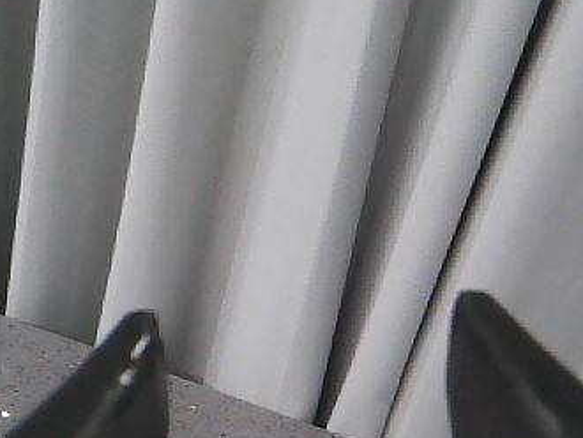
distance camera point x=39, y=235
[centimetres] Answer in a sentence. From where the picture was taken, point x=39, y=235 is about 71.5 cm away.
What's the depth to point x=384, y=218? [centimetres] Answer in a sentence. Looking through the camera, point x=384, y=218 is about 63.5 cm away.
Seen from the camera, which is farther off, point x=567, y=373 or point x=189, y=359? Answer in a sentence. In terms of distance to the camera, between point x=567, y=373 and point x=189, y=359 the larger belongs to point x=189, y=359.
